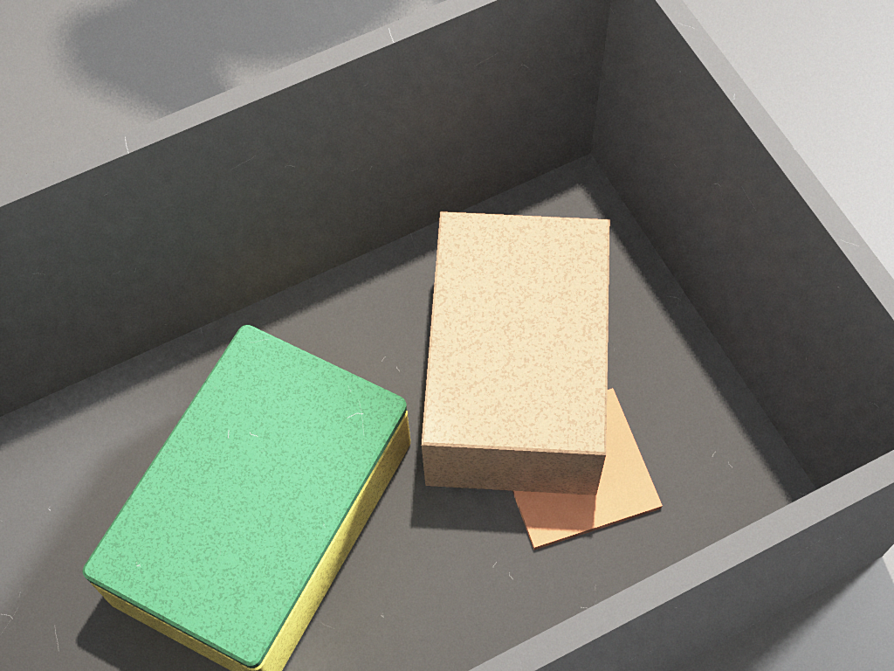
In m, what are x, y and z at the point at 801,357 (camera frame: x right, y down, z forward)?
(0.117, 0.007, 0.439)

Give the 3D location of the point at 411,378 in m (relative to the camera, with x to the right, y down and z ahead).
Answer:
(-0.013, 0.016, 0.496)

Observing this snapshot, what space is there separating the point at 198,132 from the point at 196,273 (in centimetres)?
7.8

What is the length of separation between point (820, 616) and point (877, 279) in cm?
13.7

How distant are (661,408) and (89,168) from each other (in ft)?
0.72

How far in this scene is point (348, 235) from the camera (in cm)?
50.3

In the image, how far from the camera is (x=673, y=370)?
496 mm

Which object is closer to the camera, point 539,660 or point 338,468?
point 539,660

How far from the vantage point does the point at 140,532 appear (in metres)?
0.43

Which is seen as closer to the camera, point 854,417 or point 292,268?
point 854,417

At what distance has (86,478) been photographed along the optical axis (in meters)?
0.48

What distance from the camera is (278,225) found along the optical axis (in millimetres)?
475

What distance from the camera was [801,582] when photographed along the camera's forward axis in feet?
1.39

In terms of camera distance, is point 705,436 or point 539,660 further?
point 705,436

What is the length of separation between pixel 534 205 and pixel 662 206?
0.06 meters

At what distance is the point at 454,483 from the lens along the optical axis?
0.47m

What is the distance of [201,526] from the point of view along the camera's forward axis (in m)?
0.43
